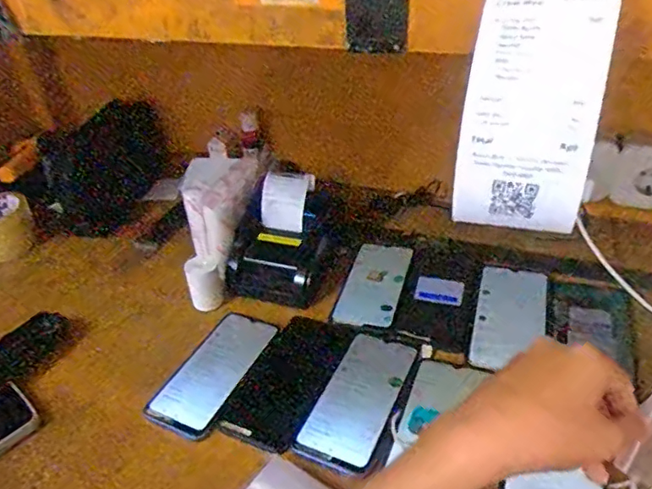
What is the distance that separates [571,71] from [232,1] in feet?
0.658

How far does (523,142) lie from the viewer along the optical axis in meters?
0.257

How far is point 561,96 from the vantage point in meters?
0.252

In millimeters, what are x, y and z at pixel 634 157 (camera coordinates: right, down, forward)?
(364, -102, 680)

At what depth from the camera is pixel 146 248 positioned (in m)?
0.791

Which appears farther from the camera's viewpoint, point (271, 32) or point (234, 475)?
point (234, 475)

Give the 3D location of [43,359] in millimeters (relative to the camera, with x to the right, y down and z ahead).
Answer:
(-334, 137, 628)

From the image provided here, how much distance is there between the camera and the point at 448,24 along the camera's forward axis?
1.071ft

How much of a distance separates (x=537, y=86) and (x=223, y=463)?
423 mm

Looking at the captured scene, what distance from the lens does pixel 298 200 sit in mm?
702

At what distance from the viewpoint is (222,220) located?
2.200ft

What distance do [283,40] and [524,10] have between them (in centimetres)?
14.2

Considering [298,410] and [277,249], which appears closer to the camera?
[298,410]

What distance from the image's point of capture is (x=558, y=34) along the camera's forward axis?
255 mm

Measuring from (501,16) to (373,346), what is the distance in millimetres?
406

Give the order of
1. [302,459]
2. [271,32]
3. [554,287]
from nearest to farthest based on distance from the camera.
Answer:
1. [271,32]
2. [302,459]
3. [554,287]

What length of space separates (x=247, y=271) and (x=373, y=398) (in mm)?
222

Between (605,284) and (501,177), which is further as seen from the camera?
(605,284)

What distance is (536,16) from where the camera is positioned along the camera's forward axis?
0.259 meters

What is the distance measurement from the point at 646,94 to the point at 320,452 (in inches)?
20.91

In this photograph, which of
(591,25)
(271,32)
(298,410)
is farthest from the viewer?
(298,410)

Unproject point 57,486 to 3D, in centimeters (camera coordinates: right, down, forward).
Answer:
(-25.2, 22.7, 49.9)

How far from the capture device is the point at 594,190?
0.703 m
